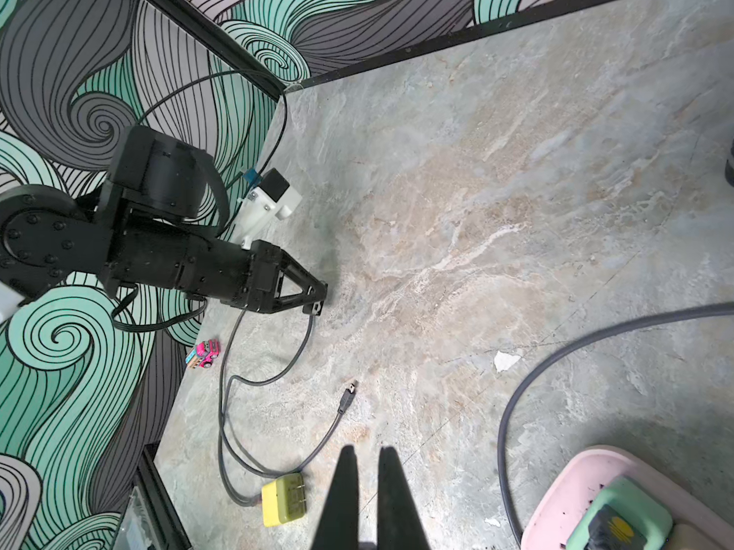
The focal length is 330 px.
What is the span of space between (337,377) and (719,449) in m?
0.301

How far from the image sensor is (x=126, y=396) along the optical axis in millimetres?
612

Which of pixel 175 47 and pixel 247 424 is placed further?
pixel 175 47

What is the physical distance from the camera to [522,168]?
0.309 meters

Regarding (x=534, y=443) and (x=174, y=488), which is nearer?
(x=534, y=443)

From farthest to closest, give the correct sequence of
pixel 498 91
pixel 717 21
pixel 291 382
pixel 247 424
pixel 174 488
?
1. pixel 174 488
2. pixel 247 424
3. pixel 291 382
4. pixel 498 91
5. pixel 717 21

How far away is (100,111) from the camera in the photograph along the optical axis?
20.18 inches

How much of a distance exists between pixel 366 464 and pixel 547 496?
0.169 meters

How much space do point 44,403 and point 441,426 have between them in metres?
0.640

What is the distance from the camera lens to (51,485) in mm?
558

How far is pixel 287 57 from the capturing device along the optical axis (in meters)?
0.588

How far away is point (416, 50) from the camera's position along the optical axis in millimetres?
465

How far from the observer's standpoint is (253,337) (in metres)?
0.505

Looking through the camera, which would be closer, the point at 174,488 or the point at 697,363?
the point at 697,363

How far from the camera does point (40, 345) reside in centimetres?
51.6

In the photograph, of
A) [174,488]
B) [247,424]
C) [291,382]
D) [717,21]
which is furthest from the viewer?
[174,488]

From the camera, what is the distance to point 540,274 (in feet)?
0.904

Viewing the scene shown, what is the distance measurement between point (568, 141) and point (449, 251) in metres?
0.132

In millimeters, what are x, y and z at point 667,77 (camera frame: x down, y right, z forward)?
(-141, 229, 256)

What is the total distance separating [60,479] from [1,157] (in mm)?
492

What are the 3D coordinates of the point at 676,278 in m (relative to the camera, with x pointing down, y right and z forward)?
(0.003, 0.204, 0.222)

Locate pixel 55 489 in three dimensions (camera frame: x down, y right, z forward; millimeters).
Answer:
(342, -534, 563)

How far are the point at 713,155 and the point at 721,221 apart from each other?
0.045m
